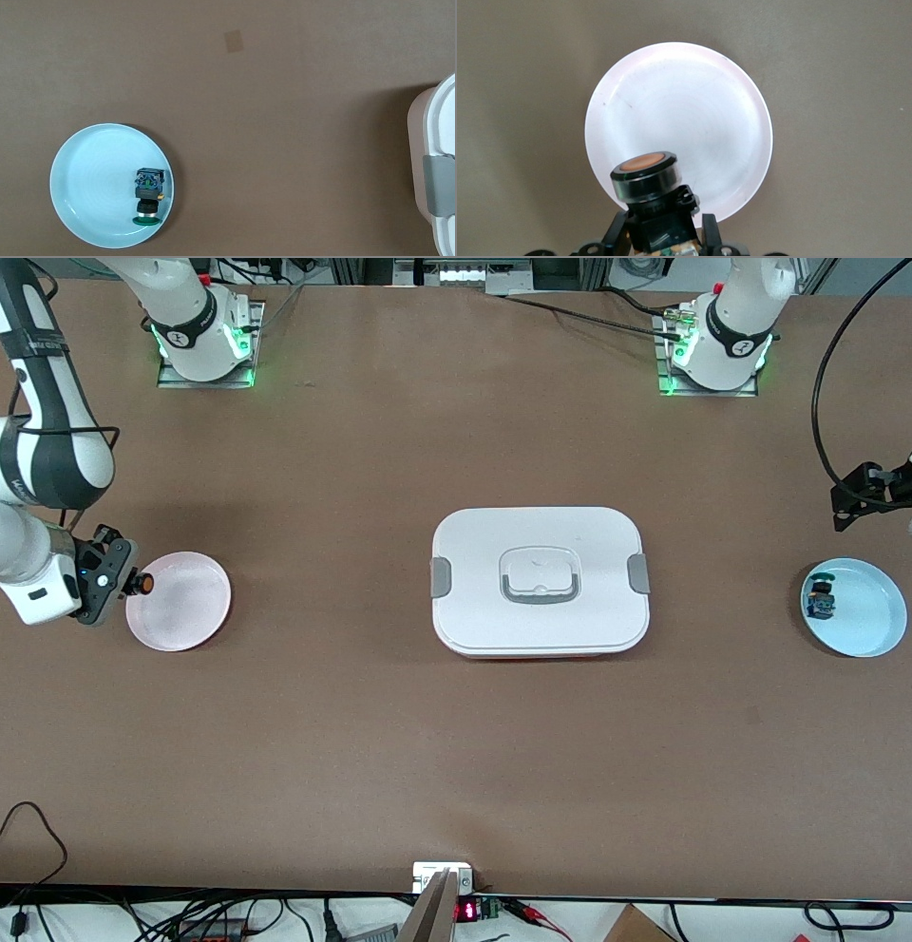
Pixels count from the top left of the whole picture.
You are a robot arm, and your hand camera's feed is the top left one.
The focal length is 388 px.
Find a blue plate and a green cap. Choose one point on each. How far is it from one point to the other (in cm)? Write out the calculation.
Blue plate: pixel (89, 189), depth ≈ 57.9 cm
Green cap: pixel (147, 221), depth ≈ 54.6 cm
Difference in the image plane ≈ 10.4 cm
Depth difference = 57.9 − 54.6 = 3.3 cm
Distance = √(difference in the image plane² + depth difference²) = √(10.4² + 3.3²) = 10.9 cm
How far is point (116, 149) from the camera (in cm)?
57.1
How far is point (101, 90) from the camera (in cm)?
56.8
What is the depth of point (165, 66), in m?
0.560
